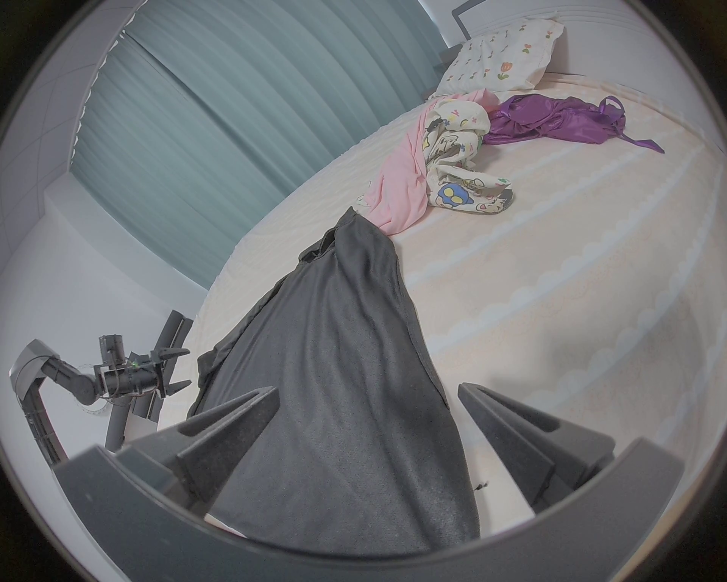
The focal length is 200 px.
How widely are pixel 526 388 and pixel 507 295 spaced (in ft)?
0.250

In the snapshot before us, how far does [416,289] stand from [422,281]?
0.45 inches

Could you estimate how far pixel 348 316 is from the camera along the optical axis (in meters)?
0.224

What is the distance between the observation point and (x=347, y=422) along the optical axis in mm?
156

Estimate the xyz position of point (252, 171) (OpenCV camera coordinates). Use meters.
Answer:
(-0.867, -0.937, 1.270)

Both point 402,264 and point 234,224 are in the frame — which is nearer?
point 402,264

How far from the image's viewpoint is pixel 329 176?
30.04 inches

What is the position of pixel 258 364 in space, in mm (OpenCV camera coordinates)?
(-169, 118, 285)

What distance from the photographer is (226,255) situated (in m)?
1.834

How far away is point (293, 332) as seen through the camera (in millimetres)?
276

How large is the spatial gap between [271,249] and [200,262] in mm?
1986

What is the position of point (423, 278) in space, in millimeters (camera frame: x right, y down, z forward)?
(65, -14, 205)

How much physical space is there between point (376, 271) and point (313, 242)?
0.808 ft

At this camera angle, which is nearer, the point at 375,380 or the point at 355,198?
the point at 375,380

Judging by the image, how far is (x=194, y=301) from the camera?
1940mm

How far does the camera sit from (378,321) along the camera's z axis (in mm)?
194

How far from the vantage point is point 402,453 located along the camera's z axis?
4.55 inches

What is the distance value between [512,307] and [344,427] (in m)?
0.177

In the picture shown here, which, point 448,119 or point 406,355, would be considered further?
point 448,119

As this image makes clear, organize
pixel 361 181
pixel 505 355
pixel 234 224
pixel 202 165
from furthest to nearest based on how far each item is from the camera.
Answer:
pixel 234 224
pixel 202 165
pixel 361 181
pixel 505 355

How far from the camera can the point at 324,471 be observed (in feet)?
0.450

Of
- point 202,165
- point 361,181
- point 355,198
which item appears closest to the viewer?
point 355,198

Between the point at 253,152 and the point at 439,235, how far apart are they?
5.352 feet
